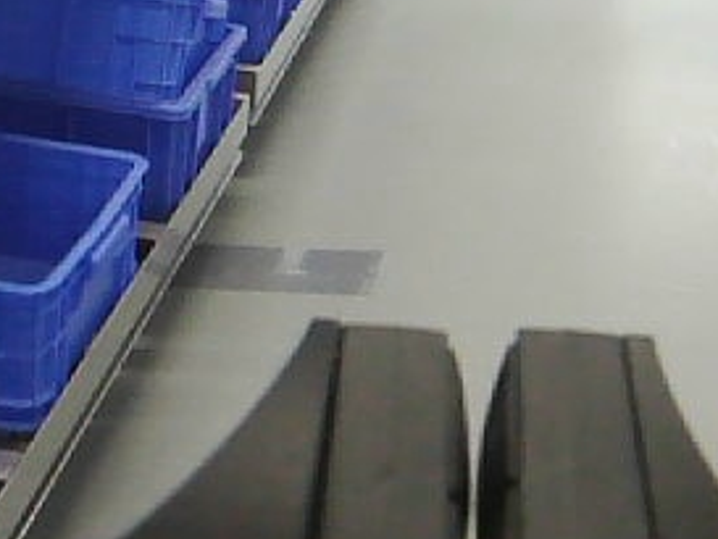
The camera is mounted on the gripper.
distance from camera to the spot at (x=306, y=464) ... 0.10 meters
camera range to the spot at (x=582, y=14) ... 3.10 meters
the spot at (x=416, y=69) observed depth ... 2.81 meters
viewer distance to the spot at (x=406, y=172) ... 2.37 meters
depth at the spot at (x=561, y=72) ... 2.79 meters
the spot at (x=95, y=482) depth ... 1.65 meters
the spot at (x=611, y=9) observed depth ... 3.13 meters
